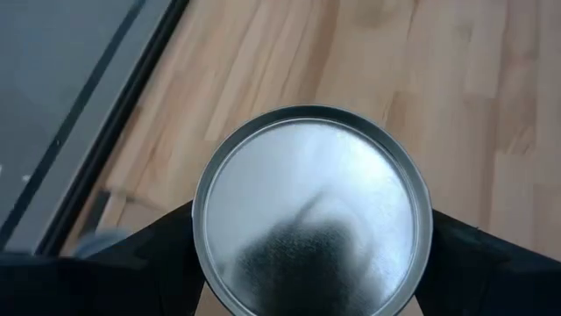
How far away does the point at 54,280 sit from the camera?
3.6 cm

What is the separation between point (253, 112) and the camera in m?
0.429

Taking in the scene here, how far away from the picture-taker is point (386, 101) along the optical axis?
16.24 inches

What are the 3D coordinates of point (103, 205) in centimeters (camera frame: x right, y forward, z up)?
(-25.7, 40.5, -6.5)

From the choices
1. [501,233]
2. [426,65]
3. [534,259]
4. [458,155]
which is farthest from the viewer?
[426,65]

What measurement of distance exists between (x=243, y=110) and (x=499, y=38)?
0.405 meters

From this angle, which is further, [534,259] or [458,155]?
[458,155]

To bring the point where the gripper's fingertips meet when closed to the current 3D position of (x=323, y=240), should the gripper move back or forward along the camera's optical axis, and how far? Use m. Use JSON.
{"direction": "back", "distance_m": 0.027}

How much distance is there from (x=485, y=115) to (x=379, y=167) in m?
0.398

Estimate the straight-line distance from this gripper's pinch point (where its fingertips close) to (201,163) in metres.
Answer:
0.327

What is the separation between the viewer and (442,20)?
44.8 centimetres

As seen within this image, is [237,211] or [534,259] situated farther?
[237,211]

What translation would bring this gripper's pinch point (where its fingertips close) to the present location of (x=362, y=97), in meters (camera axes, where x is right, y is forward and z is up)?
(0.108, 0.309, 0.111)

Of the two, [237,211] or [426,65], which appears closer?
[237,211]

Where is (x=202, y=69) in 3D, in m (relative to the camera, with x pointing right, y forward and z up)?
(-0.132, 0.466, 0.149)

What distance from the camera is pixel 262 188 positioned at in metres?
0.088

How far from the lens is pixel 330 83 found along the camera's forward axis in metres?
0.432

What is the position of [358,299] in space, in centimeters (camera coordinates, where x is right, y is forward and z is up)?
(2.1, 7.7, -3.8)

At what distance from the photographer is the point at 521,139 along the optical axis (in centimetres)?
37.5

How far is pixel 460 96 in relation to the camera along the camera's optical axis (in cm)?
40.3

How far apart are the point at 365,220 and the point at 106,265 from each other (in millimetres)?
65

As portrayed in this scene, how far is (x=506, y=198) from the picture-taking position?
1.157 ft

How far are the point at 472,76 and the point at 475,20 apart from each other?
0.346 ft

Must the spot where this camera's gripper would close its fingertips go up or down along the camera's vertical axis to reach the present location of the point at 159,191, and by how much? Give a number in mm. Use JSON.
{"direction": "down", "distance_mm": 26}

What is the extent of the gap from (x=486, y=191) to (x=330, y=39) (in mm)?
314

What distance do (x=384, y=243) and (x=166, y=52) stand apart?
51.1 centimetres

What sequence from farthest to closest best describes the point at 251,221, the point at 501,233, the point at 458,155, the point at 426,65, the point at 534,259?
the point at 426,65 > the point at 458,155 > the point at 501,233 > the point at 251,221 > the point at 534,259
